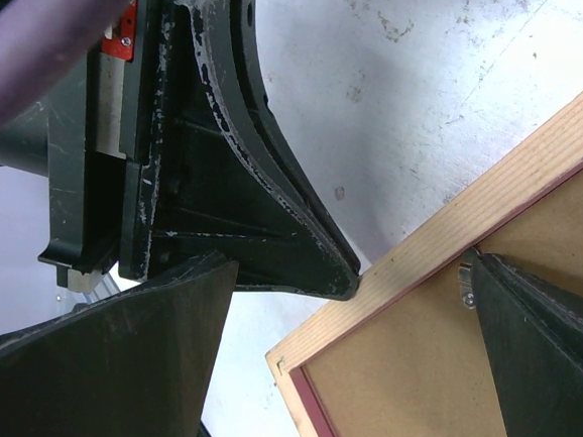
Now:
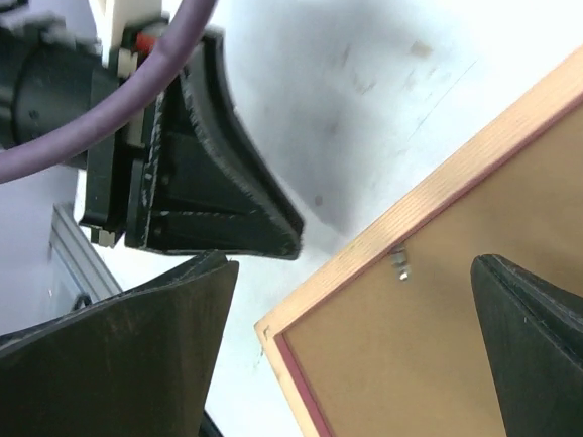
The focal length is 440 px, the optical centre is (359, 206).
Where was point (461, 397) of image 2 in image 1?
out of view
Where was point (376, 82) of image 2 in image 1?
[414, 23]
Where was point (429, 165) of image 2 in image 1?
[499, 137]
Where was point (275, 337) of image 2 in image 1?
[292, 372]
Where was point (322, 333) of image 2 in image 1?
[351, 370]
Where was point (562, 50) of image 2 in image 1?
out of view
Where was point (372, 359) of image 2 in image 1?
[422, 410]
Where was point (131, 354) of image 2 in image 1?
on the gripper
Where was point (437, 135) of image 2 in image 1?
[511, 92]
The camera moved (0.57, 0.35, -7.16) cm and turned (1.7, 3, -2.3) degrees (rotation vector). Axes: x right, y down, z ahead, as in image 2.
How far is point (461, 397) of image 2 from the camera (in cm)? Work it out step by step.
Same point in image 1: out of view, so can't triangulate
Depth by eye ≈ 22.3 cm
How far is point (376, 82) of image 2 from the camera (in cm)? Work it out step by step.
Same point in image 1: (414, 23)
Lens distortion: small
Without the rotation = (414, 23) rotated by (-1.7, -3, 2.3) degrees = (397, 41)
Parallax in y = 41 - 82 = -41 px
Pixels from centre = 41 - 206 = -165 px
Depth = (focal length × move down - pixels from centre × move ahead) / parallax = (440 × 0.35 - (-165) × (-7.16)) / (-41) = (154 - 1181.4) / (-41) = -1027.4 / (-41) = 25.1 cm
